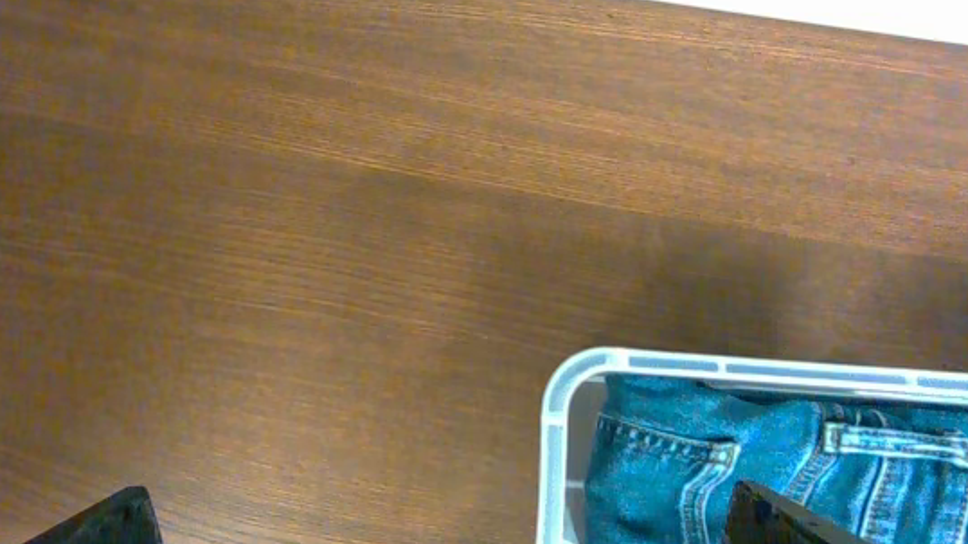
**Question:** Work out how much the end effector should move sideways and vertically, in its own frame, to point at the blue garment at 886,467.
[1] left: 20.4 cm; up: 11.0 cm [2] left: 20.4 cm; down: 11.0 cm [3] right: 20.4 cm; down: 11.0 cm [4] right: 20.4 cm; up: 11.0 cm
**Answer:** [3]

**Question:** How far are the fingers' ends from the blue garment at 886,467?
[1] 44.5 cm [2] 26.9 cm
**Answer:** [2]

